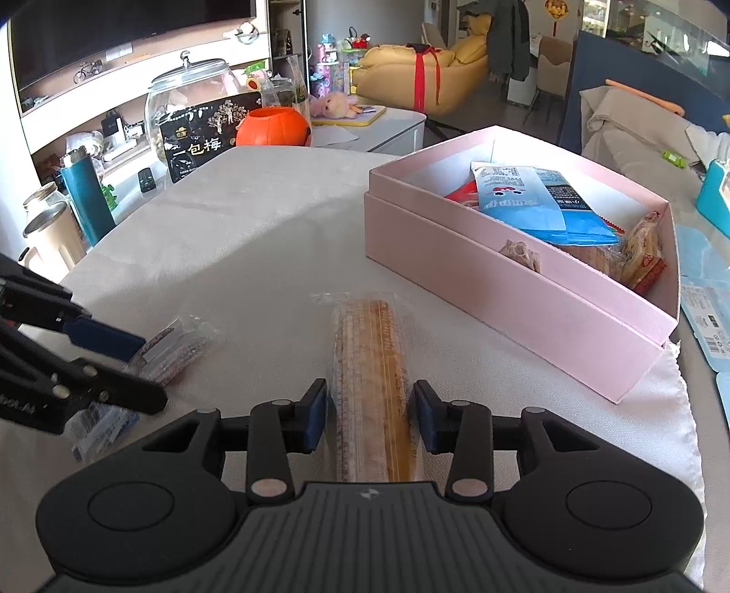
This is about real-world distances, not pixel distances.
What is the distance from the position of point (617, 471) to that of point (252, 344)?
0.18 meters

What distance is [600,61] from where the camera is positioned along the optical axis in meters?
1.00

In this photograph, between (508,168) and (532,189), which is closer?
(532,189)

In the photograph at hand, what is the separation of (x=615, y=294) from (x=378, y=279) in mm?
147

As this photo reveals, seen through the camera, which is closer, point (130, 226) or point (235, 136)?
point (130, 226)

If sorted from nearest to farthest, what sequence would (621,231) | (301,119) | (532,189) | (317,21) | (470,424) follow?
(470,424), (532,189), (621,231), (301,119), (317,21)

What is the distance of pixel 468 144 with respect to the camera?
27.0 centimetres

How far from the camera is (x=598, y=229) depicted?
178 millimetres

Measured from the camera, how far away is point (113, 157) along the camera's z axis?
1348 millimetres

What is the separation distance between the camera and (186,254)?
254mm

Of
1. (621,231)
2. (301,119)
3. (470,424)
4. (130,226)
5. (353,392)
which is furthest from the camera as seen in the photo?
(301,119)

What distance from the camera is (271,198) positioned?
1.039 ft

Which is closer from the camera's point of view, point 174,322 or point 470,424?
point 470,424

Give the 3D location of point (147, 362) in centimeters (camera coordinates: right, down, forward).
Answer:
(-13.3, 3.3, 17.1)

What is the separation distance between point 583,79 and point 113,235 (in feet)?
6.16

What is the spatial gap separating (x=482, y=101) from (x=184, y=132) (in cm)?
328.1

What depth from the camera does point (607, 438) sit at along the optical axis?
0.14 meters

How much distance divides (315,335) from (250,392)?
5.0 centimetres

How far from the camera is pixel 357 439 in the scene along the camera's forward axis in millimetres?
112

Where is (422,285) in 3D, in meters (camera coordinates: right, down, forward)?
(0.035, -0.014, 0.221)

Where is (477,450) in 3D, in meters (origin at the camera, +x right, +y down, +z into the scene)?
(0.024, 0.032, 0.068)

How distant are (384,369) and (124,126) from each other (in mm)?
2229

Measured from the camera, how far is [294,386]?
0.17 meters
